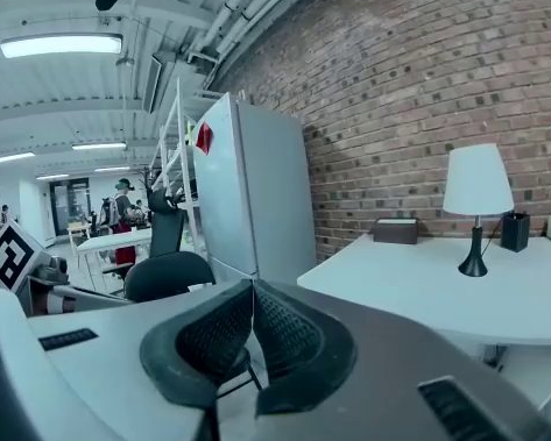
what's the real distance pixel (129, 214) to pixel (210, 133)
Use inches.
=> 76.9 inches.
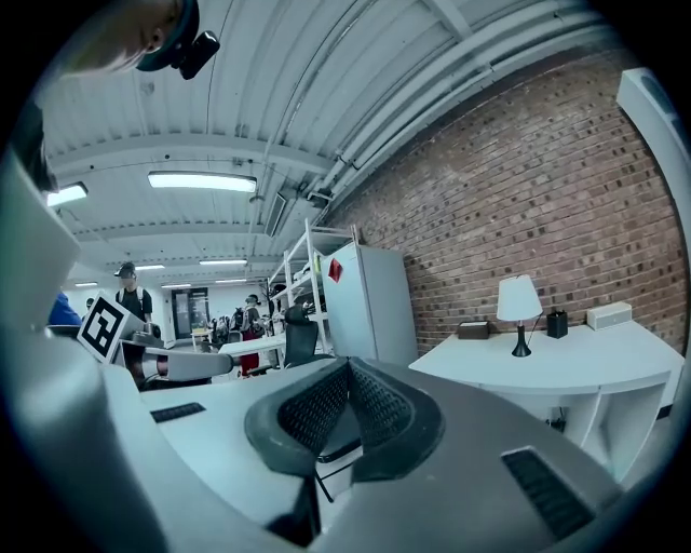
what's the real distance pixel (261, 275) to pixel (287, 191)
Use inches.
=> 126.2 inches.
